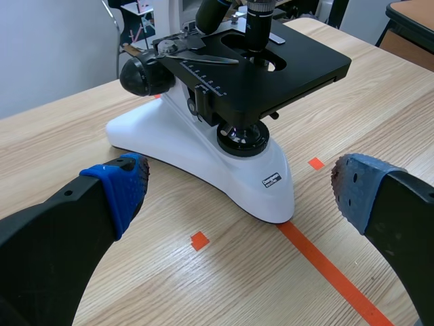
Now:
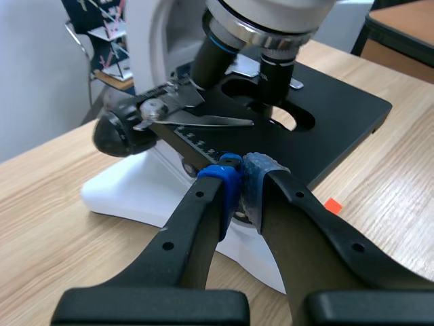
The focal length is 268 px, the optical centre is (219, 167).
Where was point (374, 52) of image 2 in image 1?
[391, 43]
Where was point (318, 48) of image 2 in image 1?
[333, 33]
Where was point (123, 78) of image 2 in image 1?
hidden
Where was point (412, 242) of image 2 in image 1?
hidden
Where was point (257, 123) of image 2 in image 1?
[241, 62]
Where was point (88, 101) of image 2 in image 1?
[115, 73]
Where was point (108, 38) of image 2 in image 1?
[139, 13]
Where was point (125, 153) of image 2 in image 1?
[144, 93]
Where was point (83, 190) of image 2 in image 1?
[107, 126]
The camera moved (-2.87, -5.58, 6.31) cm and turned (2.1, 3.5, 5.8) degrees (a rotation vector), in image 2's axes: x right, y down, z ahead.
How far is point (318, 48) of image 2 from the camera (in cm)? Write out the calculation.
Same point in image 1: (333, 33)
Lens distortion: small
Without the rotation = (333, 33) rotated by (-2.1, -3.5, -5.8) degrees = (299, 38)
Disparity in x = 299 - 318 = -19 px
Pixels from centre = 299 - 219 = 80 px
Depth = (focal length * move right - pixels from centre * move ahead) / disparity = (268 * (-2.87) - 80 * 6.31) / (-19) = (-769.16 - 504.8) / (-19) = -1273.96 / (-19) = 67.1 cm
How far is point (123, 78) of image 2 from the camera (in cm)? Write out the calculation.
Same point in image 1: hidden, so can't triangulate
Depth ~ 113.1 cm
